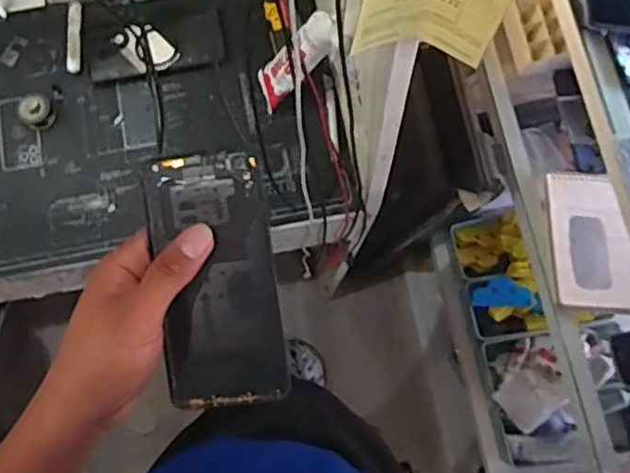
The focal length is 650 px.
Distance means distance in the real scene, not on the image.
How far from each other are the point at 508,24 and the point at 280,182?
44.5 centimetres

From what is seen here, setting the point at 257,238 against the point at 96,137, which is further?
the point at 96,137

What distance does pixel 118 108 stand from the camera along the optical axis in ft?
2.467

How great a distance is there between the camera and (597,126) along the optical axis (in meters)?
0.703

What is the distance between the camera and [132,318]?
35.7cm

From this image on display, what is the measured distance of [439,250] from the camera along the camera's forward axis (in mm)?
1204

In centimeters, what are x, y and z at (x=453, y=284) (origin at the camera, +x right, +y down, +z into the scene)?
(24.6, 8.5, 118.5)

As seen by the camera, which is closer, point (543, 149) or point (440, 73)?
point (440, 73)

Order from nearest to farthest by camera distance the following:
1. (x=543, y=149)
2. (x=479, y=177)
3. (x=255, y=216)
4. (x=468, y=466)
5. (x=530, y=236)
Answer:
(x=255, y=216) → (x=479, y=177) → (x=530, y=236) → (x=543, y=149) → (x=468, y=466)

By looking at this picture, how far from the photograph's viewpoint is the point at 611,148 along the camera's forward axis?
0.682 metres

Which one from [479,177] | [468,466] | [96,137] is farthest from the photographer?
[468,466]

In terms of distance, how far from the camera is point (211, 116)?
2.486 feet

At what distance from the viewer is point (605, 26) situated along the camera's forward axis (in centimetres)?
70.2

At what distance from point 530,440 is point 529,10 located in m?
0.675

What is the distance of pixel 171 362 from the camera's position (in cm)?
39.9

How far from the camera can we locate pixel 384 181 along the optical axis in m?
0.680

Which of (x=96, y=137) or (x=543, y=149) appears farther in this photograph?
(x=543, y=149)

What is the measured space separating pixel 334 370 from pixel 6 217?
87.9 cm

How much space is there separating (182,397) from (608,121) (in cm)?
52.1

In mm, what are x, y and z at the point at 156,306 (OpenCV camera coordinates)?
(-90, 39, 364)

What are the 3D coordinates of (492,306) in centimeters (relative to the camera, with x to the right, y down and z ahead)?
(29.5, 11.5, 111.4)

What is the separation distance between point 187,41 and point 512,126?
0.483 meters

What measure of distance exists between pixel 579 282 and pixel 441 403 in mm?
601
